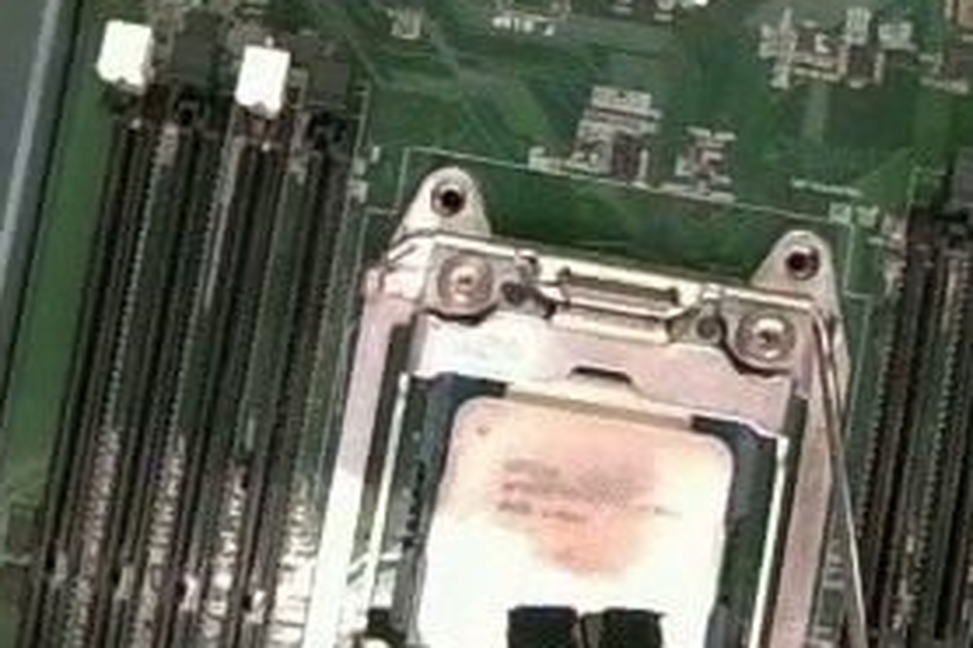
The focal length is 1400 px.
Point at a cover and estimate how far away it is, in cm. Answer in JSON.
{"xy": [603, 309], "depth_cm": 21.1}
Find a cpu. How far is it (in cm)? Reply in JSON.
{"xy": [572, 509], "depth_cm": 20.6}
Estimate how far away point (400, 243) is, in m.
0.213
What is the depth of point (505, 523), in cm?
20.6
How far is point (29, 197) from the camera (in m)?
0.213
